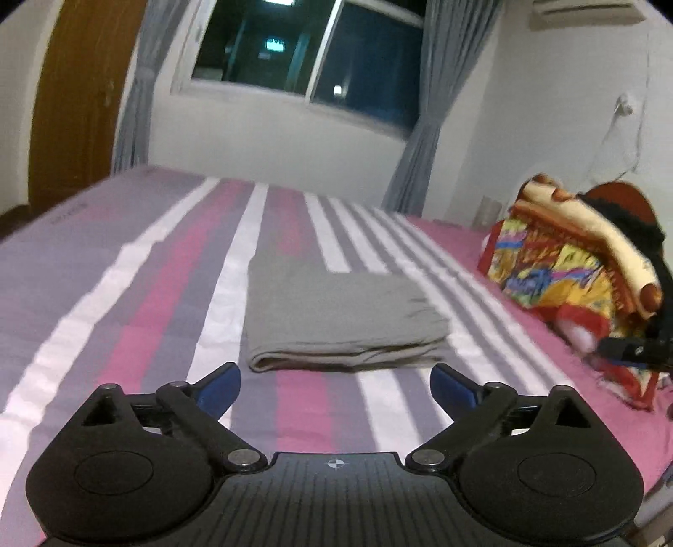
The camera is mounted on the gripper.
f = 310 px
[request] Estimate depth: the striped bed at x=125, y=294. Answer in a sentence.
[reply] The striped bed at x=125, y=294 sits about 1.3 ft away.
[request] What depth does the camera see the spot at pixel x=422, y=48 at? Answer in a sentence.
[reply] It's roughly 5.3 ft from the lens.
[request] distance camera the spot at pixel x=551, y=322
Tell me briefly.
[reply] Approximately 2.5 ft.
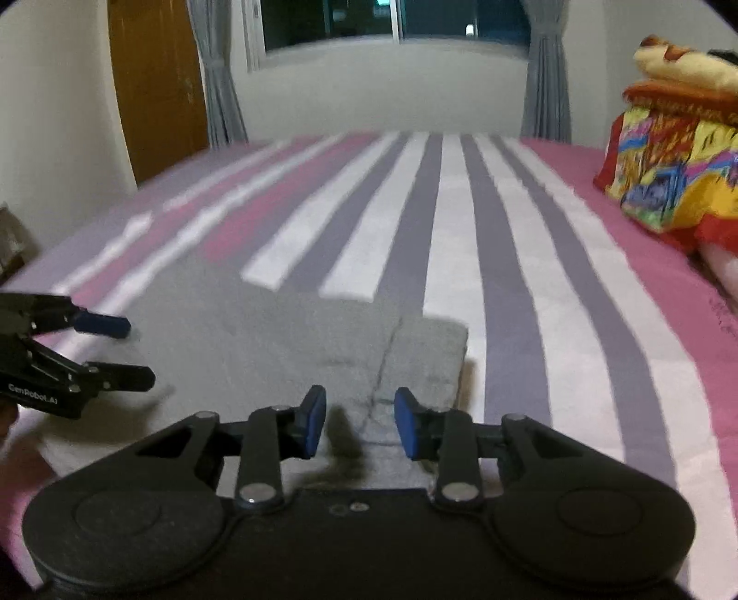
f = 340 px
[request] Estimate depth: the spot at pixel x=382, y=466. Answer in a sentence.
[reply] The spot at pixel x=382, y=466 sits about 0.5 ft away.
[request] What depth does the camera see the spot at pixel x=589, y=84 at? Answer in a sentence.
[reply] It's roughly 4.0 ft from the lens.
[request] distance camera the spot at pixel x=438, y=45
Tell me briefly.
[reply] Approximately 4.5 ft.
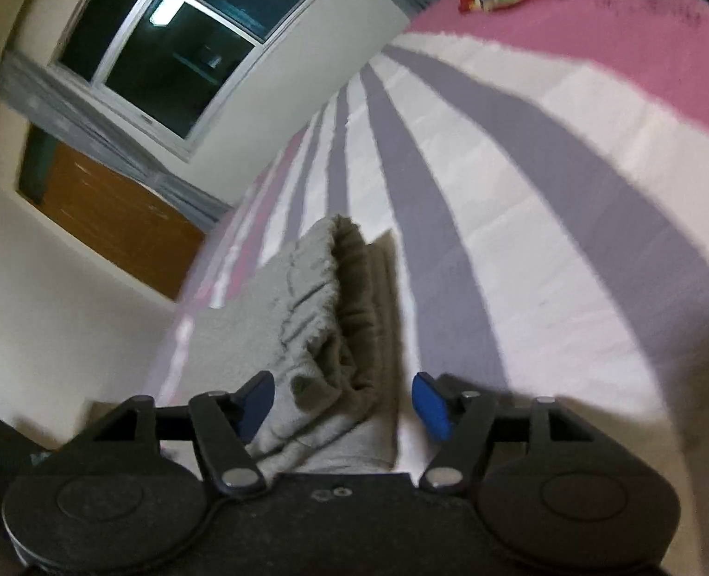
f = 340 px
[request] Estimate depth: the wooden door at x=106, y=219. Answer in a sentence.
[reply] The wooden door at x=106, y=219 sits about 6.6 ft away.
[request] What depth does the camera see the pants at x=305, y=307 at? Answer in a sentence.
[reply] It's roughly 0.6 ft from the lens.
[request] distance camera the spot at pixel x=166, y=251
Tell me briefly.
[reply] Approximately 7.3 ft.
